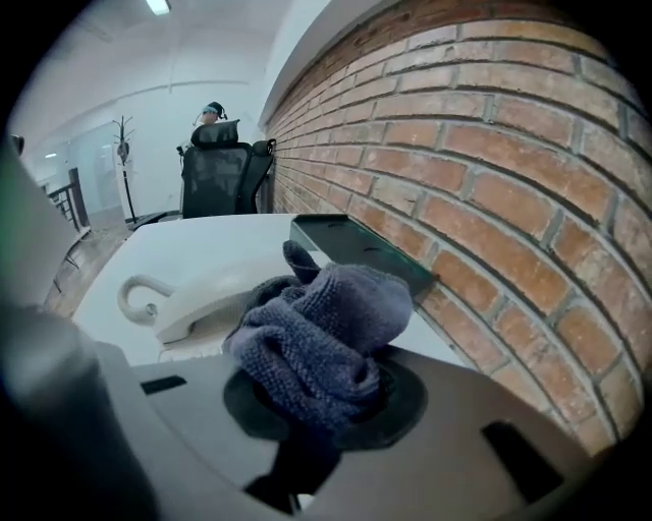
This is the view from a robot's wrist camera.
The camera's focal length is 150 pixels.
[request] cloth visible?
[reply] yes
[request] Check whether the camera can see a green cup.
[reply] no
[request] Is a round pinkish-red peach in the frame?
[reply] no
